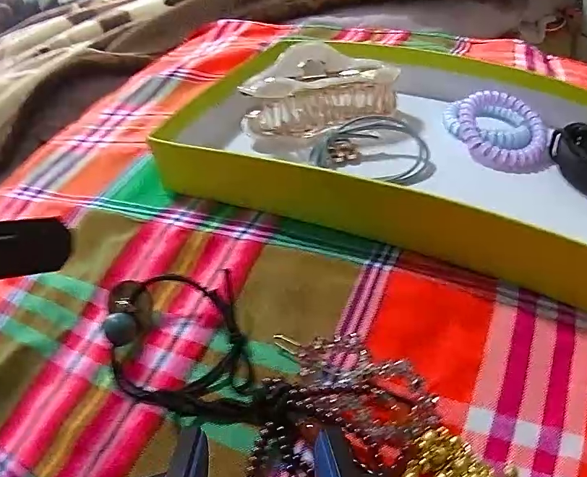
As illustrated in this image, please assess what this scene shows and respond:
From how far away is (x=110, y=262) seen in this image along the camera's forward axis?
0.196 m

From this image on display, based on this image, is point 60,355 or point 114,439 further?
point 60,355

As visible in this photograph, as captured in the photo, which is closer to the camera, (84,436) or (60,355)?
(84,436)

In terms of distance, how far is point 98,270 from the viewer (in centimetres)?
19.3

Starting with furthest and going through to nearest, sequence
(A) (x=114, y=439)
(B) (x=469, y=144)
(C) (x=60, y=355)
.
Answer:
(B) (x=469, y=144) > (C) (x=60, y=355) > (A) (x=114, y=439)

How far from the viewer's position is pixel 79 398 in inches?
5.75

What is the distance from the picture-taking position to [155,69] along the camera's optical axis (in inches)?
15.65

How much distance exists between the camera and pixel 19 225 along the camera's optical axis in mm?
123

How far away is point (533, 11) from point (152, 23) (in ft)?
2.173

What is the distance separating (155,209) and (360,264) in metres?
0.111

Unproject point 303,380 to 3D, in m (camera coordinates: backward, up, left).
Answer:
(-0.139, -0.046, -0.004)

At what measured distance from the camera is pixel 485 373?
0.134 metres

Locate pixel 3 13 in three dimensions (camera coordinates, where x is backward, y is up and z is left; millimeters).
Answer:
(-1586, 1159, 1300)

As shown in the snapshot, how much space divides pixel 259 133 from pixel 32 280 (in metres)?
0.142

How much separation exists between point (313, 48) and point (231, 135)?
72 mm

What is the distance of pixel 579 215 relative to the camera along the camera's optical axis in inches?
7.14

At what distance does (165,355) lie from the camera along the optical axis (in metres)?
0.157

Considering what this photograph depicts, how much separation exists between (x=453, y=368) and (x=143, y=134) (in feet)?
0.811

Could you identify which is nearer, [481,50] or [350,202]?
[350,202]

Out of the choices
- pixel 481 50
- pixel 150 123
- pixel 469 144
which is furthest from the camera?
pixel 481 50

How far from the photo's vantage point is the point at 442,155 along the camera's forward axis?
0.221 m

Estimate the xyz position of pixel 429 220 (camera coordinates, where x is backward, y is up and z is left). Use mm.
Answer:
(-158, 8, -50)
